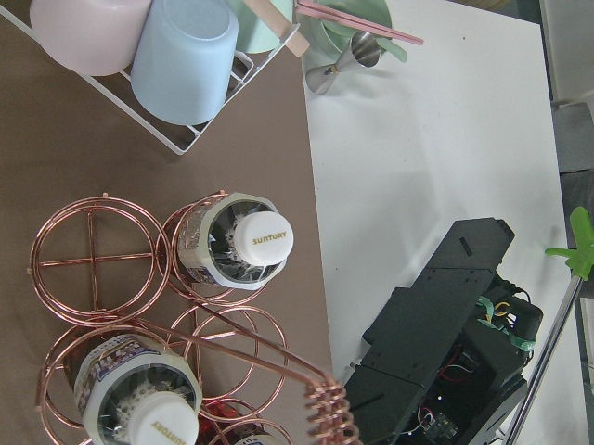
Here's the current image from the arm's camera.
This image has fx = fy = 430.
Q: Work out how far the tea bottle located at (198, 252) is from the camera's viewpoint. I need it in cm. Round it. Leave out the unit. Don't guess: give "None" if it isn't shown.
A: 28
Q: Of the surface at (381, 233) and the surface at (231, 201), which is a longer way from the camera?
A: surface at (381, 233)
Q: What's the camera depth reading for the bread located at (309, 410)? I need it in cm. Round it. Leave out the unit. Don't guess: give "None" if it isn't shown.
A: None
